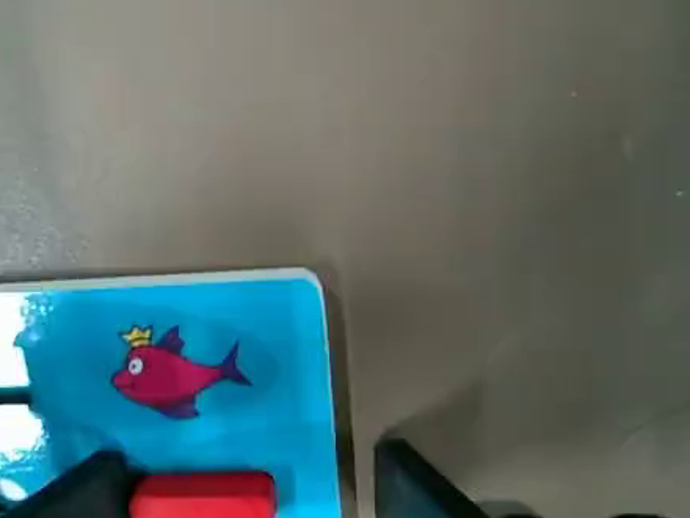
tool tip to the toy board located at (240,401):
0.9 inches
